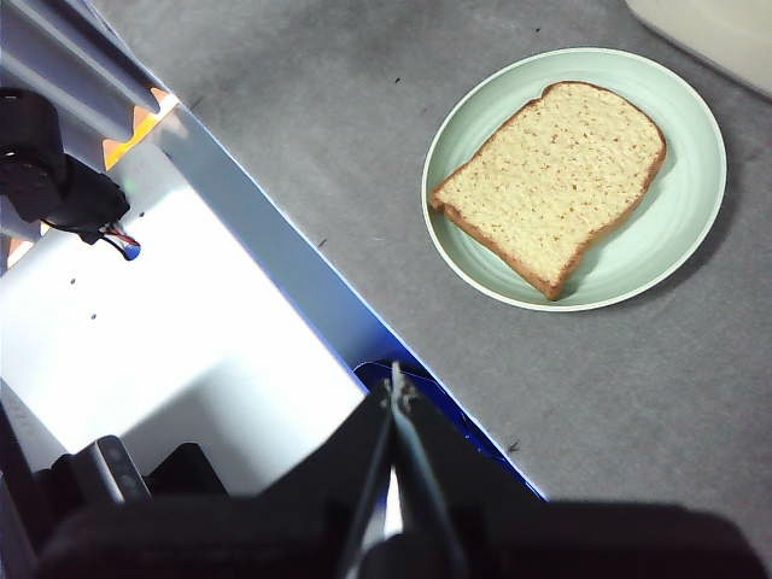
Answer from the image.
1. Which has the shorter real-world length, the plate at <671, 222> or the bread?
The bread
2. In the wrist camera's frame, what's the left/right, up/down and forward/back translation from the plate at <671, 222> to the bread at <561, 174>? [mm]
65 millimeters to the left, 37 millimeters up, 22 millimeters forward
